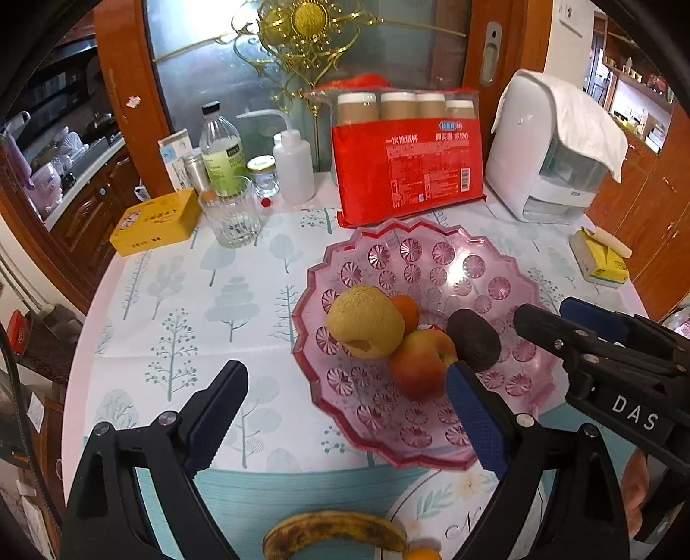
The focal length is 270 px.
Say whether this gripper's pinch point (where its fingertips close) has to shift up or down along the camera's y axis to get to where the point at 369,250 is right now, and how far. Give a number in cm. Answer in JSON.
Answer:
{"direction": "up", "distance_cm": 8.4}

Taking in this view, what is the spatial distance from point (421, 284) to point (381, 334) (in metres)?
0.13

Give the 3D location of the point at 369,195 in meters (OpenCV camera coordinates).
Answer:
(0.037, -0.137, 0.358)

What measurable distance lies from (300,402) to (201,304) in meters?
0.19

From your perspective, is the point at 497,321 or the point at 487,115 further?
the point at 487,115

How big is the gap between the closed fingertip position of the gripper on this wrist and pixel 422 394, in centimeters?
12.9

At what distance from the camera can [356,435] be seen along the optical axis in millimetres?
179

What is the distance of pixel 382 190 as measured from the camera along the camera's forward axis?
14.05 inches

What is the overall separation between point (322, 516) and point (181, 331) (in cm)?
27.9

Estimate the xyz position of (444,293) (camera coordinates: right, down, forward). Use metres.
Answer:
(0.129, 0.002, 0.322)

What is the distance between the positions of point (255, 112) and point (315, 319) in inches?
12.73

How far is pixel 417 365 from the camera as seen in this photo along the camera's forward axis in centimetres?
21.9

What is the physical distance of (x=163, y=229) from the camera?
376 mm

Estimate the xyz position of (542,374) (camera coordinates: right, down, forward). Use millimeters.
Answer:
(201, 83, 203)

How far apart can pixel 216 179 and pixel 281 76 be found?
0.24 m

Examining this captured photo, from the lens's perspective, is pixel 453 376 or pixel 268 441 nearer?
pixel 453 376

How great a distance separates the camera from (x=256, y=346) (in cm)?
29.6

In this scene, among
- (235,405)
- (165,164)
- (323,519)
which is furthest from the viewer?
(165,164)

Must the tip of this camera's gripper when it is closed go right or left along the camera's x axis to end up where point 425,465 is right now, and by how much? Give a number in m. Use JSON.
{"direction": "right", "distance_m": 0.063}

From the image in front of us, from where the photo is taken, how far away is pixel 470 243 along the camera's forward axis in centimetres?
30.6

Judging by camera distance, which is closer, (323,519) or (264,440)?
(323,519)

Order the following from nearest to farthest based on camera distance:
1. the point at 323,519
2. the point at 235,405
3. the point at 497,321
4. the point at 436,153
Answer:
the point at 235,405
the point at 323,519
the point at 497,321
the point at 436,153

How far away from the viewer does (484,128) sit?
0.44m

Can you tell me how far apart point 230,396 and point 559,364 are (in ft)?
1.27

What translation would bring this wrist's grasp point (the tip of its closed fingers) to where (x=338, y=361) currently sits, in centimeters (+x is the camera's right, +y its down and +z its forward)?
(-0.4, 3.1, 11.6)

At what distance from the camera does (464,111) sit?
33.8 centimetres

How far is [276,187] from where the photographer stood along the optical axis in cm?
45.7
